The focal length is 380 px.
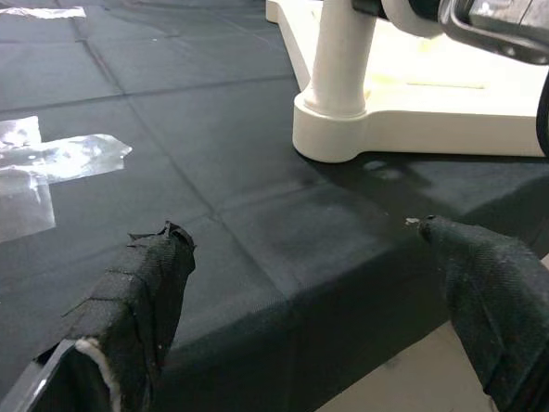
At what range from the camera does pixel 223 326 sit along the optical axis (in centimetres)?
17.3

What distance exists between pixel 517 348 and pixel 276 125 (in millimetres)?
286

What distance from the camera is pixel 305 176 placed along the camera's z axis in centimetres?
27.1

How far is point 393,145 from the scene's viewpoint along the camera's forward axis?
0.978 ft

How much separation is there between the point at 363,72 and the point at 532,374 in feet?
0.76

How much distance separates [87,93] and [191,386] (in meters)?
0.31

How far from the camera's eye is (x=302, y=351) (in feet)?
0.66

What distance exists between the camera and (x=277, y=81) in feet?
1.39

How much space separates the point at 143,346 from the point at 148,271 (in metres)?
0.01

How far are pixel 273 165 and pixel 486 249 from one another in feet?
0.69

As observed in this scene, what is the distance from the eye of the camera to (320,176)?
0.894 feet

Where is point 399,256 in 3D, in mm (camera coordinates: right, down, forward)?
(72, 29, 218)

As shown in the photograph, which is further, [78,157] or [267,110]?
[267,110]

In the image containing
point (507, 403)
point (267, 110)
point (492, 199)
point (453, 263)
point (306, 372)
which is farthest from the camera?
point (267, 110)

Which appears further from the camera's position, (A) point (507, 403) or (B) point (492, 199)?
(B) point (492, 199)

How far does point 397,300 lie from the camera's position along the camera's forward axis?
23.3cm

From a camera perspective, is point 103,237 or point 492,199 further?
point 492,199

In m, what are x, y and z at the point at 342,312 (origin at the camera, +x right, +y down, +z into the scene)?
(0.037, 0.057, 0.207)

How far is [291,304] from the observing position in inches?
7.37

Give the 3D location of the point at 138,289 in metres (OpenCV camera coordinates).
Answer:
(-0.026, 0.016, 0.072)

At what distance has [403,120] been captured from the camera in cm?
28.3

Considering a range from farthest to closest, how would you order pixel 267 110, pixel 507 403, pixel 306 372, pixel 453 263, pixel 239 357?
pixel 267 110, pixel 306 372, pixel 239 357, pixel 453 263, pixel 507 403

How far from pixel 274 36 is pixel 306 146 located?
1.233ft
